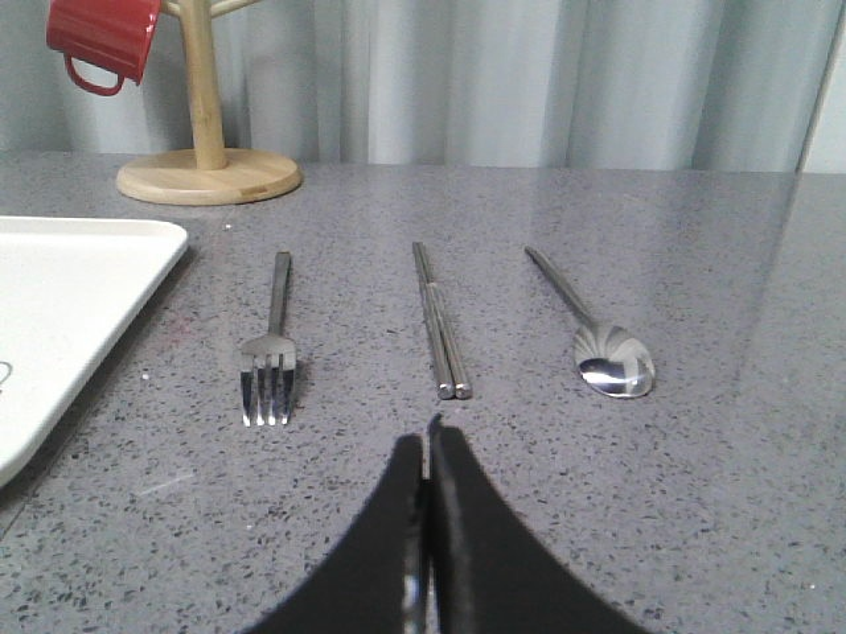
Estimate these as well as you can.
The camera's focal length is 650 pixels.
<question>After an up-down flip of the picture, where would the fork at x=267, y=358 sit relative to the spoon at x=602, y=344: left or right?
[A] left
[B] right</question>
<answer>A</answer>
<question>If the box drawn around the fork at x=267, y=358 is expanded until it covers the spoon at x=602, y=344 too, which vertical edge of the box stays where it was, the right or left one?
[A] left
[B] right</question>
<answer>A</answer>
